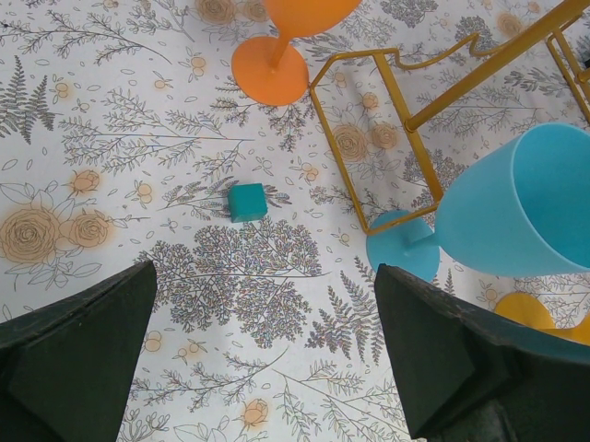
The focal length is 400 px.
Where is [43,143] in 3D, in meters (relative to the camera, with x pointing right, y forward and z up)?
(-0.197, 0.297, 0.061)

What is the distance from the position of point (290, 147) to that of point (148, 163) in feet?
0.411

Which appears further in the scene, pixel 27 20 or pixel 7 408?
pixel 27 20

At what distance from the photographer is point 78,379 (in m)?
0.089

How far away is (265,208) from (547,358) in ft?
0.848

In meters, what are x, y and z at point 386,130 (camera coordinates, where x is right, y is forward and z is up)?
(0.090, 0.400, 0.090)

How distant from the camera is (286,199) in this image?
1.140 ft

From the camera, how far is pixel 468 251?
9.94 inches

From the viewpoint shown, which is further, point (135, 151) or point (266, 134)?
point (266, 134)

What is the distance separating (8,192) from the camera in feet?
0.920

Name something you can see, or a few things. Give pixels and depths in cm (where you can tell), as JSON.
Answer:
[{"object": "teal cube", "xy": [247, 201], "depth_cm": 31.0}, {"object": "blue glass", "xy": [536, 203]}, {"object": "tabletop", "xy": [14, 139], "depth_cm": 29.1}]

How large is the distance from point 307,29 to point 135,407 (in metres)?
0.296

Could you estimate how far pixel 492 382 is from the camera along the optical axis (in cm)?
7.5

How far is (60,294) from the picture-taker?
0.274 metres

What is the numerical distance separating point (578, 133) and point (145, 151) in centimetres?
29.6

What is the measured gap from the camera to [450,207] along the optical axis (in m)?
0.258

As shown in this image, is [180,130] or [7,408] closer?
[7,408]

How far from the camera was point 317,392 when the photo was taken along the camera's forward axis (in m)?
0.314
